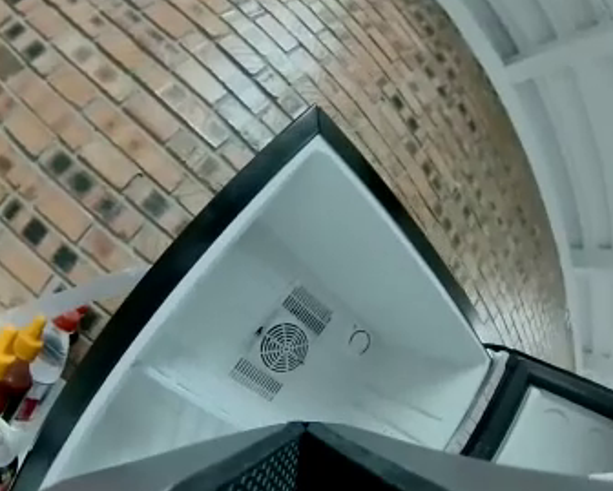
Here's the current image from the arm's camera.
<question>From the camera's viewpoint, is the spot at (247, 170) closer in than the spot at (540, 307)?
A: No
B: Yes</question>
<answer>B</answer>
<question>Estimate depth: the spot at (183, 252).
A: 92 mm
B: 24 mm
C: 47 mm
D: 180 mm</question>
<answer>D</answer>
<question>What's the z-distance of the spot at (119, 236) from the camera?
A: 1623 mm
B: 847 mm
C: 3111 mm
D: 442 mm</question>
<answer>D</answer>
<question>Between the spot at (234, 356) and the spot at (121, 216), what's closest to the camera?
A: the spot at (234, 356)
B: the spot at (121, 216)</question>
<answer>A</answer>
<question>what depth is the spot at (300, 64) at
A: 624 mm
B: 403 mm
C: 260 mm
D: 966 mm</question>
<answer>A</answer>
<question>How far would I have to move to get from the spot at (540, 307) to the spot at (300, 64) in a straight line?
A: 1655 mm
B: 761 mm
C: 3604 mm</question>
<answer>A</answer>
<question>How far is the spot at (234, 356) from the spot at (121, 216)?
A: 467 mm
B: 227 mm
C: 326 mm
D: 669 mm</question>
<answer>C</answer>
